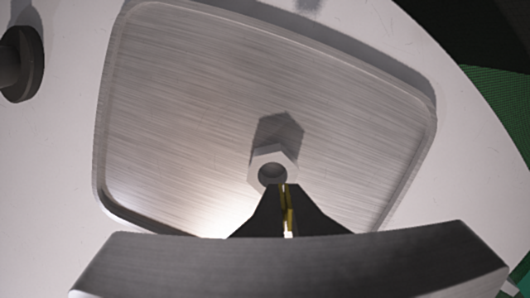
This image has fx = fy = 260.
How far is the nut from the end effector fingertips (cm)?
Looks like 6.0 centimetres.
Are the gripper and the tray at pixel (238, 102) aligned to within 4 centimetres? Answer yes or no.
No.
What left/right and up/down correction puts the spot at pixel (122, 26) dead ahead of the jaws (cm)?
Shift it 13.3 centimetres to the left and 11.3 centimetres up.
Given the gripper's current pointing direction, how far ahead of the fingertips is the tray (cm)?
7.9 centimetres from the fingertips.
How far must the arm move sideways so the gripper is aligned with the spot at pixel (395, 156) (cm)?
It comes to 11.2 centimetres to the right.
